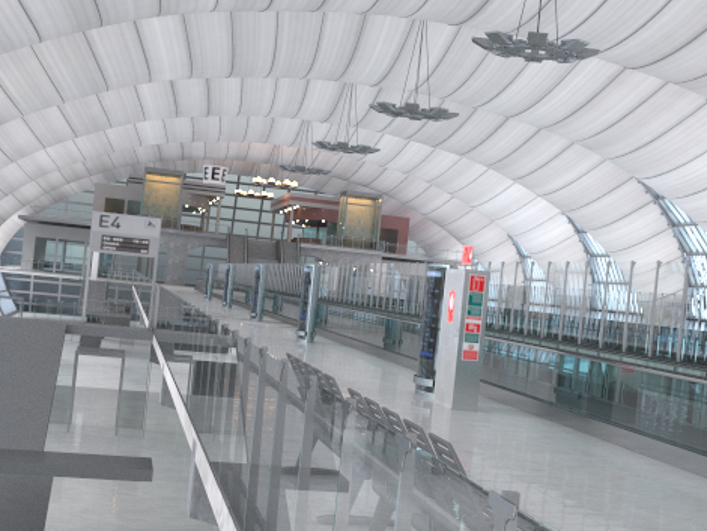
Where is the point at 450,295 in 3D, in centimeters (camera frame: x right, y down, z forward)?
(129, 40, 1770)

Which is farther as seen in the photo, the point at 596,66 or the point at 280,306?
the point at 596,66

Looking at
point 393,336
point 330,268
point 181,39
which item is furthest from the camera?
point 181,39

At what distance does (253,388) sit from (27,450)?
59.6 feet

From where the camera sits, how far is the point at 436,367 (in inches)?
711

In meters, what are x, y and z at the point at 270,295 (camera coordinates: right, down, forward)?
(-3.15, 1.16, 51.70)

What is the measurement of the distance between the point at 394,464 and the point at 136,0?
44.4 meters

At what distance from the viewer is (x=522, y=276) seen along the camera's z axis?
24.2 meters

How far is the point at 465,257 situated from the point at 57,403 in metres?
35.6

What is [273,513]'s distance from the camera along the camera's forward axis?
6220 millimetres

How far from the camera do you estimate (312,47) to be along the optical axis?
209ft

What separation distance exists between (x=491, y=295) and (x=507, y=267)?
44.2 inches

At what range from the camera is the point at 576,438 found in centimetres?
1474

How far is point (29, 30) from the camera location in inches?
1825

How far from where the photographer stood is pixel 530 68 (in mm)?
64048

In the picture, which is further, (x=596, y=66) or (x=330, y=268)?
(x=596, y=66)

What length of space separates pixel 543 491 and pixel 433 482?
733cm

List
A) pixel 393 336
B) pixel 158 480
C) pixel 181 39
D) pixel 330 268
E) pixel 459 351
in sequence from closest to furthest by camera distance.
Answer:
pixel 459 351
pixel 393 336
pixel 158 480
pixel 330 268
pixel 181 39

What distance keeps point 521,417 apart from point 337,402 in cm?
1236

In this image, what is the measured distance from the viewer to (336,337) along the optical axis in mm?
34260

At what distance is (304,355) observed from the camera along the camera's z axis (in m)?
26.5

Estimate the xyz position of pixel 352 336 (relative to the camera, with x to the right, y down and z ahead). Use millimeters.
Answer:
(-1, 1715, 32455)

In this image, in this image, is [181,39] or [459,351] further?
[181,39]
